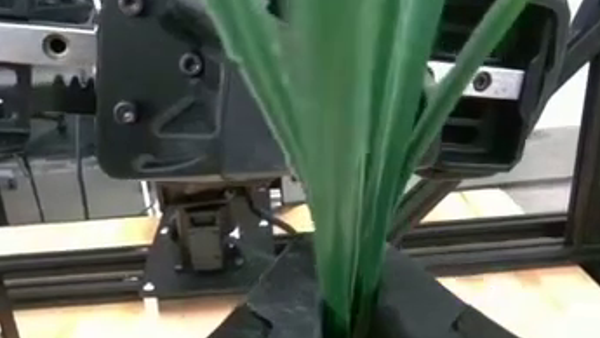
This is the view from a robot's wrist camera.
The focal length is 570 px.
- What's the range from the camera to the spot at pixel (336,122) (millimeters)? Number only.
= 76
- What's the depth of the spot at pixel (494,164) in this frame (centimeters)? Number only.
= 18.3
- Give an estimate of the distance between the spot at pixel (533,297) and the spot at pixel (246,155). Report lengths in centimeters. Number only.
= 45.0
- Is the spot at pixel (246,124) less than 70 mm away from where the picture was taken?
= no
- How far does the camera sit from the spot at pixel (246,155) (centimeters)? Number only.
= 13.8
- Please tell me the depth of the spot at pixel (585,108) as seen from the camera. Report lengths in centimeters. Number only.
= 51.2
